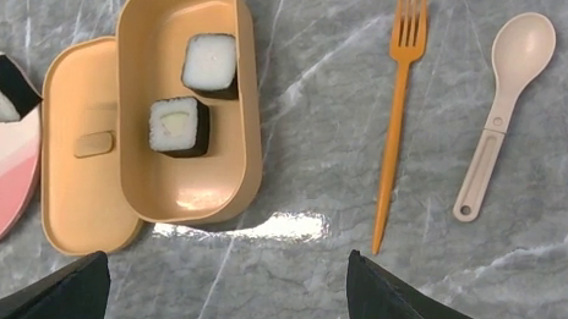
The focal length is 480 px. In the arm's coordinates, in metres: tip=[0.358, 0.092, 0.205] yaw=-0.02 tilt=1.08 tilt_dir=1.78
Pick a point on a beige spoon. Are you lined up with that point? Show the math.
Beige spoon: at (502, 110)
Spot straight below the gripper: (349, 274)
Offset right in the image ≈ 0.099 m
Offset up in the image ≈ 0.098 m
Image right, in the arm's axes = (cos(yaw), sin(yaw)) = (cos(-0.02), sin(-0.02)) = (1.000, -0.020)
Image up, in the arm's axes = (-sin(yaw), cos(yaw)) = (0.020, 1.000)
Move = offset right × image right + offset up × image up = 0.099 × (1.000, -0.020) + 0.098 × (0.020, 1.000) = (0.101, 0.096) m
New position = tip + move = (0.358, 0.092) + (0.101, 0.096) = (0.459, 0.188) m
Distance to move = √(0.101² + 0.096²) = 0.139 m
Lined up (within 0.02 m)? 0.139 ≥ 0.02, so no
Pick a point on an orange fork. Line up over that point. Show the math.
Orange fork: at (398, 110)
Spot straight below the gripper: (349, 274)
Offset right in the image ≈ 0.038 m
Offset up in the image ≈ 0.108 m
Image right, in the arm's axes = (cos(yaw), sin(yaw)) = (cos(-0.02), sin(-0.02)) = (1.000, -0.020)
Image up, in the arm's axes = (-sin(yaw), cos(yaw)) = (0.020, 1.000)
Move = offset right × image right + offset up × image up = 0.038 × (1.000, -0.020) + 0.108 × (0.020, 1.000) = (0.040, 0.107) m
New position = tip + move = (0.358, 0.092) + (0.040, 0.107) = (0.398, 0.199) m
Distance to move = √(0.040² + 0.107²) = 0.114 m
Lined up before the move (within 0.02 m)? 0.114 ≥ 0.02, so no
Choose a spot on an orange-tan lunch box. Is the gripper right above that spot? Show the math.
Orange-tan lunch box: at (198, 186)
Spot straight below the gripper: (349, 274)
Offset right in the image ≈ -0.112 m
Offset up in the image ≈ 0.068 m
Image right, in the arm's axes = (cos(yaw), sin(yaw)) = (cos(-0.02), sin(-0.02)) = (1.000, -0.020)
Image up, in the arm's axes = (-sin(yaw), cos(yaw)) = (0.020, 1.000)
Move = offset right × image right + offset up × image up = -0.112 × (1.000, -0.020) + 0.068 × (0.020, 1.000) = (-0.111, 0.070) m
New position = tip + move = (0.358, 0.092) + (-0.111, 0.070) = (0.247, 0.162) m
Distance to move = √((-0.111)² + 0.070²) = 0.131 m
Lined up (within 0.02 m)? 0.131 ≥ 0.02, so no
